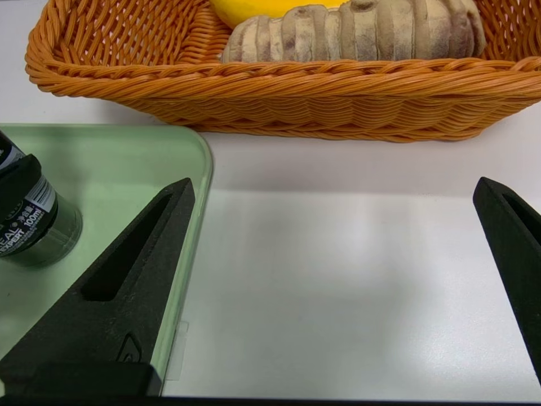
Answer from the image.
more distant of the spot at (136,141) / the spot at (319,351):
the spot at (136,141)
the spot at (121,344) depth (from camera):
72mm
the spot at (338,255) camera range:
217mm
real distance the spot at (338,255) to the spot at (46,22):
211mm
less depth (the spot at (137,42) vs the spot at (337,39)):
the spot at (337,39)
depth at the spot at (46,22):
213mm
